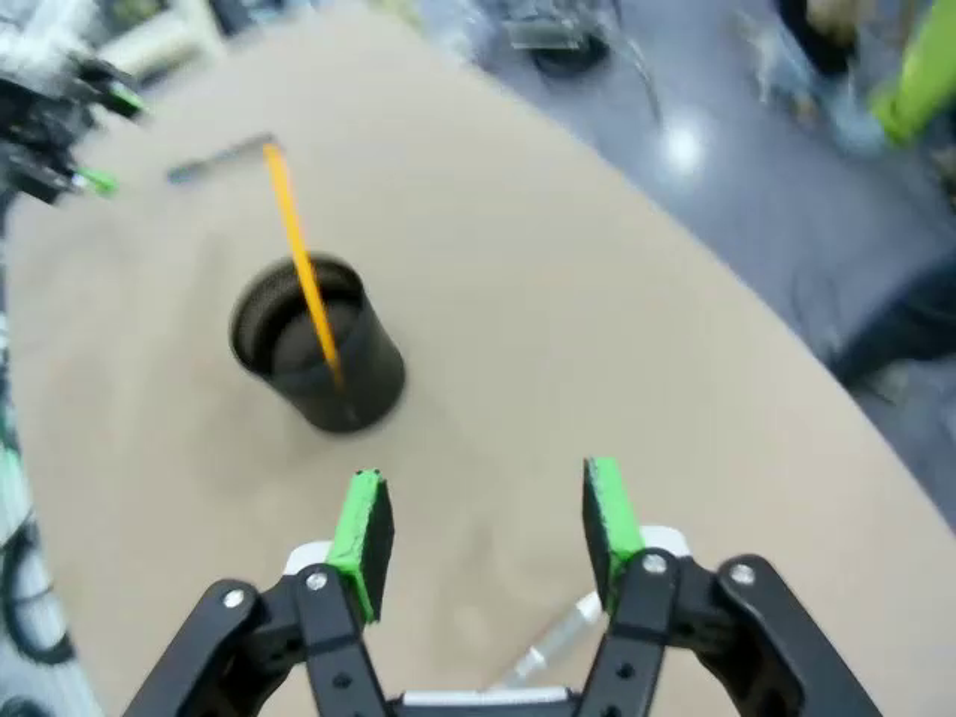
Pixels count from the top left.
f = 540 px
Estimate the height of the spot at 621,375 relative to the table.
About 0.0 centimetres
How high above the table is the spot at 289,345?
About 4.4 centimetres
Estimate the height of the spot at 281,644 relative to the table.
About 22.9 centimetres
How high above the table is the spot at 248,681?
About 23.0 centimetres
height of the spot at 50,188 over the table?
About 14.1 centimetres
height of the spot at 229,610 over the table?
About 23.7 centimetres
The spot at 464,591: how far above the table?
About 0.0 centimetres
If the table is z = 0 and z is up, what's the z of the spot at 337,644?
About 23.9 centimetres
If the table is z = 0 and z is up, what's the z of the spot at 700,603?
About 22.5 centimetres
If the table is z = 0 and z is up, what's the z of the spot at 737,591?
About 23.0 centimetres
